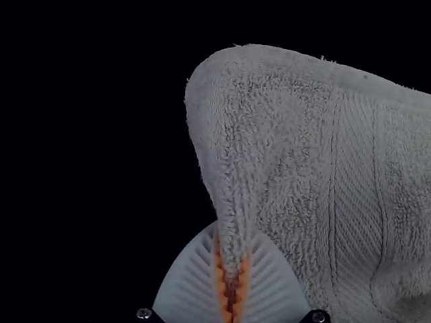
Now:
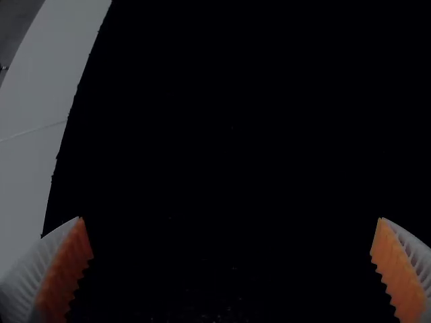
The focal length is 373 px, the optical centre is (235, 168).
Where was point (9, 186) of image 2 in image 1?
out of view
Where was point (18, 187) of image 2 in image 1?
out of view
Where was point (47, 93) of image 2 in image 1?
out of view
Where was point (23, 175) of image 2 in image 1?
out of view
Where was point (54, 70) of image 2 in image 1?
out of view
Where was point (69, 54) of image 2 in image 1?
out of view
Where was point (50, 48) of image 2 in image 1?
out of view
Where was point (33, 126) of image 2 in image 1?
out of view
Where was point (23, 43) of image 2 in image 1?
out of view
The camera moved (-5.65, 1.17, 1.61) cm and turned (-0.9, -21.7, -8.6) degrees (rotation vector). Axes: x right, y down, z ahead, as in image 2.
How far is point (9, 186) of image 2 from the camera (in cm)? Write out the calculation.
Same point in image 1: out of view, so can't triangulate
Depth ≈ 31.5 cm
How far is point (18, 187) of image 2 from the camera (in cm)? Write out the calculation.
Same point in image 1: out of view, so can't triangulate
Depth ≈ 31.0 cm
